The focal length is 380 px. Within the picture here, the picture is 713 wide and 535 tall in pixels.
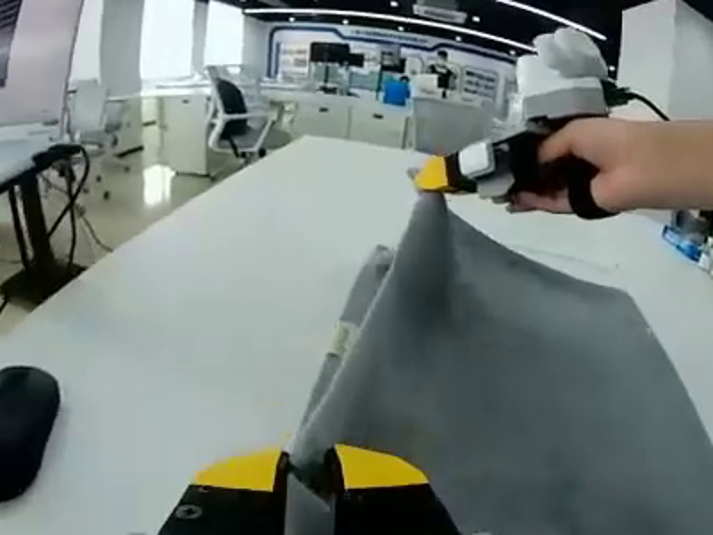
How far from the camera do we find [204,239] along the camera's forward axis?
0.399 meters

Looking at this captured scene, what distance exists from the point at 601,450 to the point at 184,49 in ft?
20.603

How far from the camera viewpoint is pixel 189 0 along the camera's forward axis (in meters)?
4.433

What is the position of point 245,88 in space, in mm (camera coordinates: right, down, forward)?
(-759, -1268, 2373)

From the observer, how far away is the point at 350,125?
2.602 m

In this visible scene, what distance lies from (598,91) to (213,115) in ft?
9.184

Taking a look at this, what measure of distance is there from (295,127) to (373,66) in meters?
3.506

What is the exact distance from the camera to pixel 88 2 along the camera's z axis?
244.9 cm

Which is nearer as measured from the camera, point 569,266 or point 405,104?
point 569,266

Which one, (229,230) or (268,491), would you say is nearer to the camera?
(268,491)

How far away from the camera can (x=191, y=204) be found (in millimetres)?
489

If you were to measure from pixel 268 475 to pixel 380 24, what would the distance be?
23.213 feet

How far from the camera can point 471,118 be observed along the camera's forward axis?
240.7 centimetres

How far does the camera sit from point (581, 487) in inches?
7.02

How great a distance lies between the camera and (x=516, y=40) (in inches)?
213.68

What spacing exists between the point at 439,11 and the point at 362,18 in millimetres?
1350

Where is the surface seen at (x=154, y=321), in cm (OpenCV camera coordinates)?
(-15.8, 4.2, 26.5)

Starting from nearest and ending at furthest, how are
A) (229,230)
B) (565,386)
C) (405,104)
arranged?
(565,386) → (229,230) → (405,104)

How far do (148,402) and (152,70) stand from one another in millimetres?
5487

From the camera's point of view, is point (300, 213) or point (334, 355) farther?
point (300, 213)

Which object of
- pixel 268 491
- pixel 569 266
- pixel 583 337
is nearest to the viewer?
pixel 268 491

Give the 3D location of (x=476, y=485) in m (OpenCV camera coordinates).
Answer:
(0.070, 0.121, 0.179)

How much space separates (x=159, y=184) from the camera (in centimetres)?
274.2
